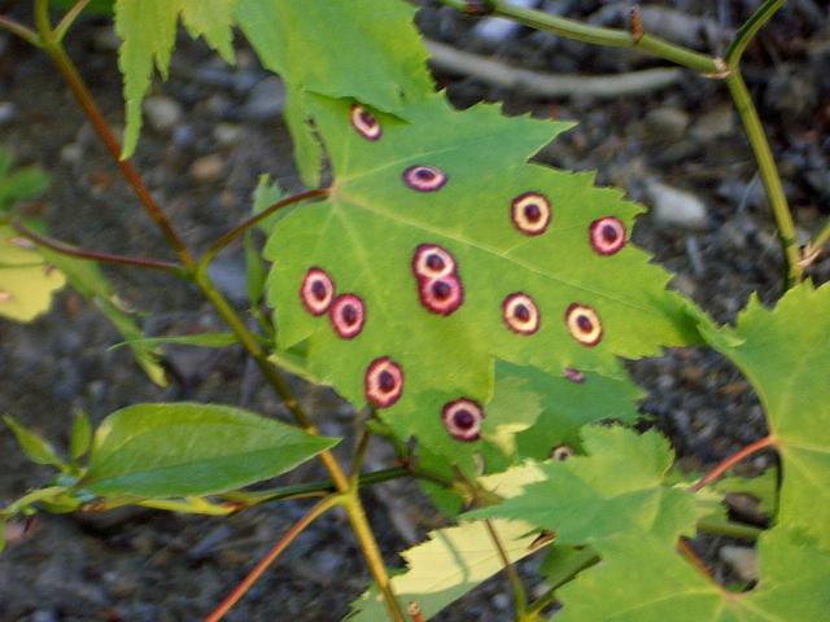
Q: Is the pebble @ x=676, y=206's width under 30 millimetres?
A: yes
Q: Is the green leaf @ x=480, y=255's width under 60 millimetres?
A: no
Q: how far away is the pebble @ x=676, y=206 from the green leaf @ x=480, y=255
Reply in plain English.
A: The distance from the green leaf @ x=480, y=255 to the pebble @ x=676, y=206 is 234 millimetres.
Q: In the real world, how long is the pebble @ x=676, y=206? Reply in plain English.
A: Based on the photo, the length of the pebble @ x=676, y=206 is estimated at 21 millimetres.
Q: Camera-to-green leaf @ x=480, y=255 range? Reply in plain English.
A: Seen from the camera, the green leaf @ x=480, y=255 lies at a depth of 313 millimetres.
